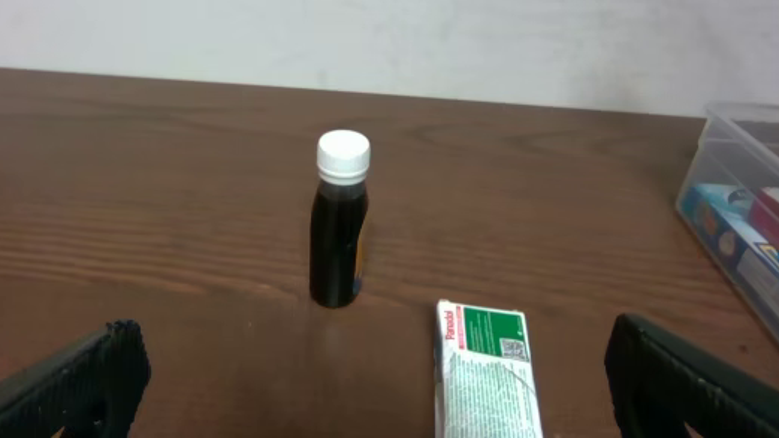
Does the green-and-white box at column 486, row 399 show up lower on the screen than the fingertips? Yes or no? yes
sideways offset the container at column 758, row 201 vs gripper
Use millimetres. right 278
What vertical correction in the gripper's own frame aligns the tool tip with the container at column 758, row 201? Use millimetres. down 97
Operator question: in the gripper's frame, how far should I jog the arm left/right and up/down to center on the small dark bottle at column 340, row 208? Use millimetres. left 14; down 71
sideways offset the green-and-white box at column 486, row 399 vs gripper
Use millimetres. right 59
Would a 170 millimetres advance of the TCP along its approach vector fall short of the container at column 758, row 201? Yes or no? yes
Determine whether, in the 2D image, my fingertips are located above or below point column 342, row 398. above
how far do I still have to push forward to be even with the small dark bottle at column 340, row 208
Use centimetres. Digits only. 17.1
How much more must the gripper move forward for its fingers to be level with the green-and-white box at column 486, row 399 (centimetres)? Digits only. 8.9
